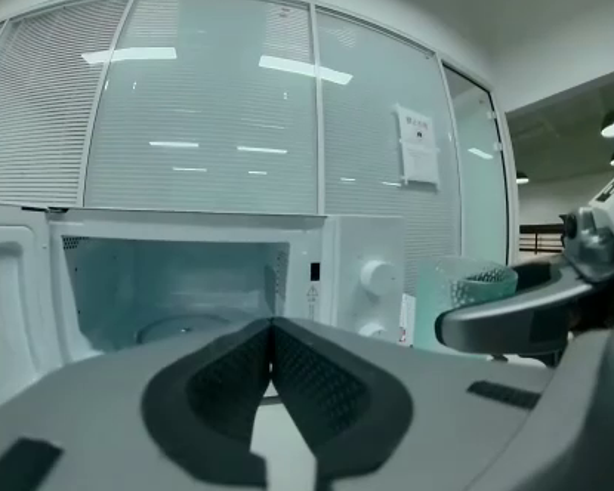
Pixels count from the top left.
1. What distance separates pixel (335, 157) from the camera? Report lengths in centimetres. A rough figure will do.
104 centimetres, roughly.
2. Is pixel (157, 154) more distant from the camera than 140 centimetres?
nope
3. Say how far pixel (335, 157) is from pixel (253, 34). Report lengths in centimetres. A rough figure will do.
The distance is about 79 centimetres.
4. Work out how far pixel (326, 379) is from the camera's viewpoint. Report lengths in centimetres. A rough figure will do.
Somewhere near 8 centimetres.
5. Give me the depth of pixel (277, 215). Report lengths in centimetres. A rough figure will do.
Its depth is about 25 centimetres.
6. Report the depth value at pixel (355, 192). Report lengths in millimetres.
About 1093 millimetres.
